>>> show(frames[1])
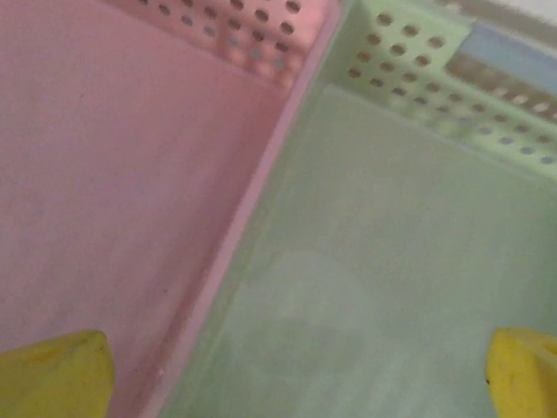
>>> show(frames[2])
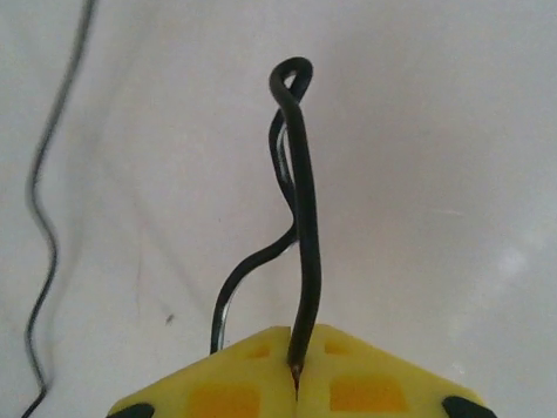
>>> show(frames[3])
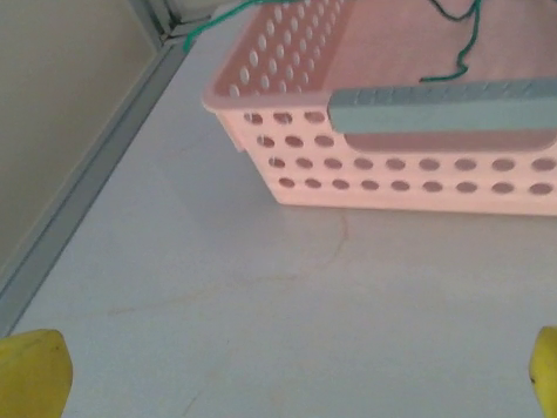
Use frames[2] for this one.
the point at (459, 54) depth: 9.4 centimetres
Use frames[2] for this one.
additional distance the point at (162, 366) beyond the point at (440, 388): 7.3 centimetres
